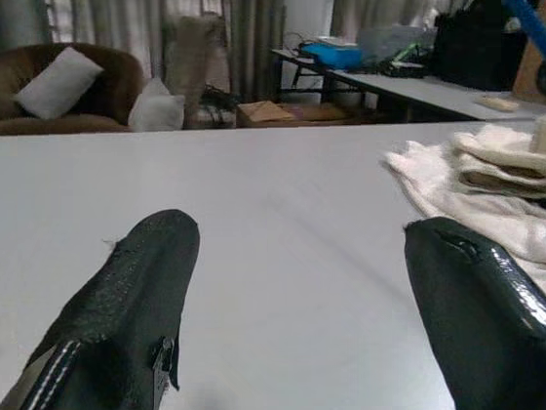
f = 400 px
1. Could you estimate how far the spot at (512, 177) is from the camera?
0.477 meters.
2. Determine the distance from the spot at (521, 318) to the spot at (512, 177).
0.485 meters.
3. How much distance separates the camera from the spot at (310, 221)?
0.403 meters.
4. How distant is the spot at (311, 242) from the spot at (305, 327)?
0.108 meters.
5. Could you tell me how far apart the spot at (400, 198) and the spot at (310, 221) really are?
0.128 meters.
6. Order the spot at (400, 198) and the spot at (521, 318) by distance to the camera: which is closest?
The spot at (521, 318).
